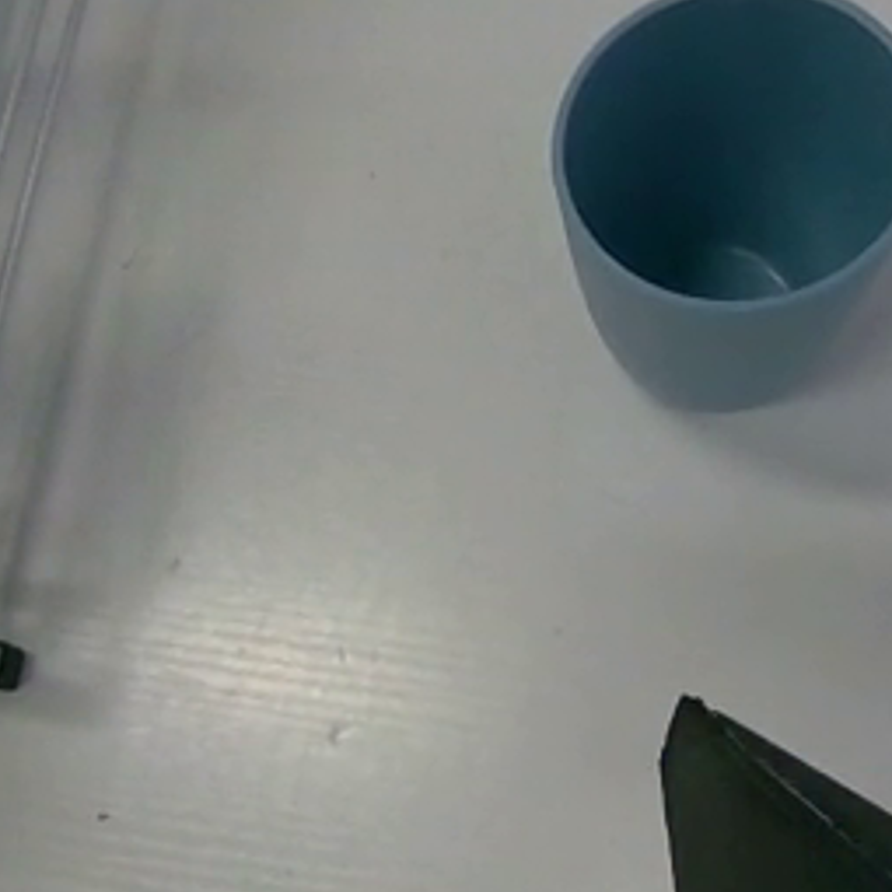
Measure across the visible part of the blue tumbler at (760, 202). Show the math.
True size: about 7.9 cm
Endpoints: (574, 74), (870, 279)
Size in pixels = sqrt((870 - 574)^2 + (279 - 74)^2) = 360 px
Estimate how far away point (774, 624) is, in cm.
36.9
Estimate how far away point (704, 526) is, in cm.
37.9
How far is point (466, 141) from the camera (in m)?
0.418
